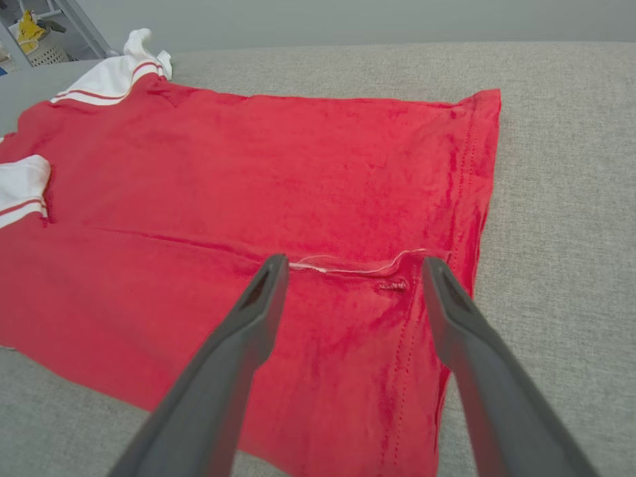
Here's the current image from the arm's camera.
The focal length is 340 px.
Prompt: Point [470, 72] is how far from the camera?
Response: Roughly 258 mm.

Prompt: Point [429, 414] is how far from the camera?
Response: Roughly 133 mm.

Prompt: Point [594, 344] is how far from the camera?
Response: Roughly 137 mm.

